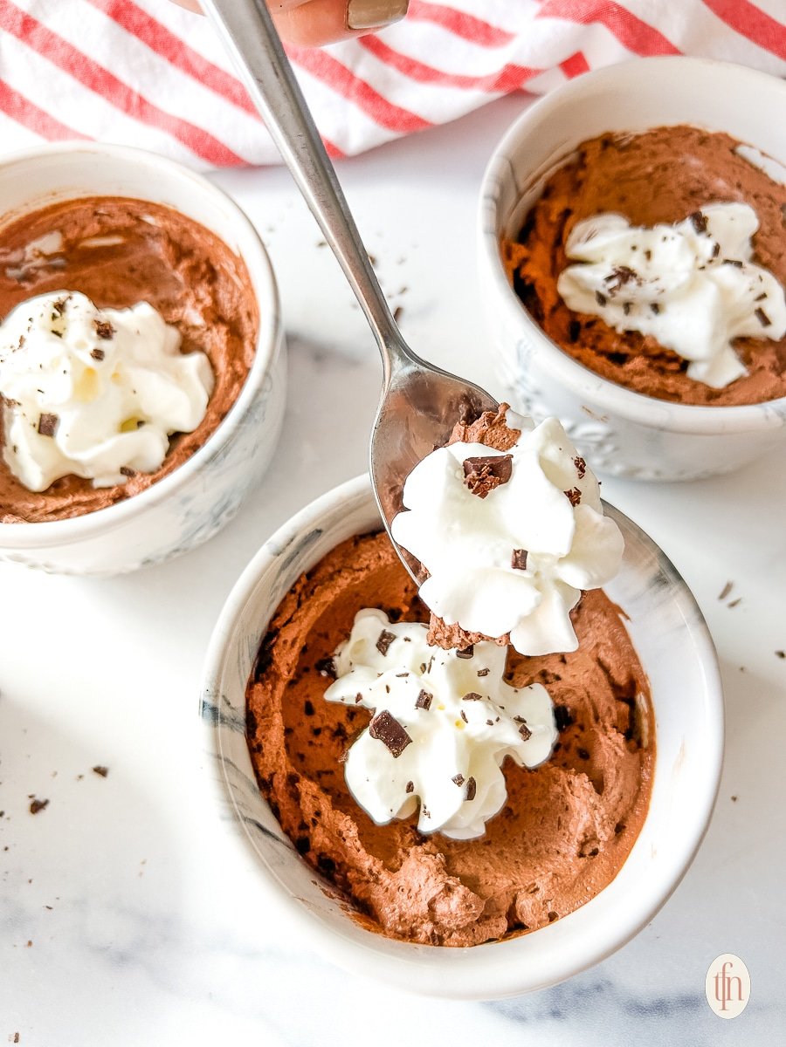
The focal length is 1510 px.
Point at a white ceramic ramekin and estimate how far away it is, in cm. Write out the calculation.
Pixel: (557, 941)
Opposite edges: (205, 728), (708, 811)
Apparent span = sqrt((708 - 205)^2 + (811 - 728)^2) = 510 px
Actual span: about 9.4 cm
Depth = focal length * actual span / apparent span = 1510 * 9.4 / 510 = 27.8 cm
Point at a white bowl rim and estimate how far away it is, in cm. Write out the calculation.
Pixel: (439, 954)
Opposite edges: (217, 624), (623, 942)
Apparent span = sqrt((623 - 217)^2 + (942 - 624)^2) = 516 px
Actual span: about 9.3 cm
Depth = focal length * actual span / apparent span = 1510 * 9.3 / 516 = 27.2 cm
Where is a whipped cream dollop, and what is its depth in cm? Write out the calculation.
Pixel: (509, 535)
Opposite edges: (457, 443), (575, 648)
Apparent span = sqrt((575 - 457)^2 + (648 - 443)^2) = 237 px
Actual span: about 4.1 cm
Depth = focal length * actual span / apparent span = 1510 * 4.1 / 237 = 26.1 cm
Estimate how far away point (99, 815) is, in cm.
32.1
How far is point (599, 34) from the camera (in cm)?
34.7
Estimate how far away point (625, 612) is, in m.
0.291
